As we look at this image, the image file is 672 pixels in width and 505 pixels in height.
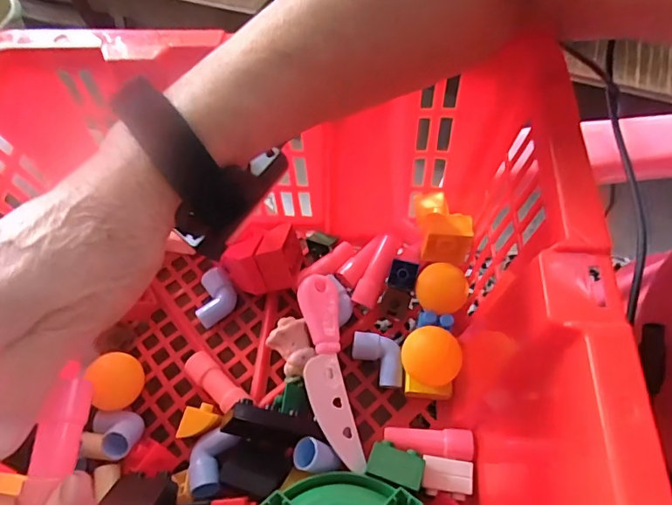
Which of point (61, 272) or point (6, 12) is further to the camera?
point (6, 12)

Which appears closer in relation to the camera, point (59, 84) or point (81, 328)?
point (81, 328)

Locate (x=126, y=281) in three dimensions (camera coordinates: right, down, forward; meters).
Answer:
(-0.082, 0.011, 0.191)

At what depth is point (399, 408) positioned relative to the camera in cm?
33.1

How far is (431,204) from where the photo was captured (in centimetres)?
36.6

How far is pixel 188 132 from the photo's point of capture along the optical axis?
0.19 m

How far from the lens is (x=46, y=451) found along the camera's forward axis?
7.50 inches

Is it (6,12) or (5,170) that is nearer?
(5,170)

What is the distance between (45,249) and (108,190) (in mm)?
31

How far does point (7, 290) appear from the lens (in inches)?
6.71

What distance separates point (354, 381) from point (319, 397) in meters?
0.04

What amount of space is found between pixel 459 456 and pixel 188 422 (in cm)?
17.2

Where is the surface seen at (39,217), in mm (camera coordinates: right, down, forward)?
(-111, -13, 184)

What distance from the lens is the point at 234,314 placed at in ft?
1.22

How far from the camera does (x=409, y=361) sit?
30.8 centimetres

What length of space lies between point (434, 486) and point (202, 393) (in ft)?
0.53

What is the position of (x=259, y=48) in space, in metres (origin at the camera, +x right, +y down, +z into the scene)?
(-0.032, -0.085, 0.204)

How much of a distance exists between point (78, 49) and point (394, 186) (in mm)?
235

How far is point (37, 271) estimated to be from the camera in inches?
6.84

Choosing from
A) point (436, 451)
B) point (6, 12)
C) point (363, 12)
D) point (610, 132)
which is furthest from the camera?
point (6, 12)

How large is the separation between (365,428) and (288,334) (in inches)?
3.19

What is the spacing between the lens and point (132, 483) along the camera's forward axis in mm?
279

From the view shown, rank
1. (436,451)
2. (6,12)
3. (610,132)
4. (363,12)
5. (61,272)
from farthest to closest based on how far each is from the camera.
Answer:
(6,12)
(610,132)
(436,451)
(363,12)
(61,272)
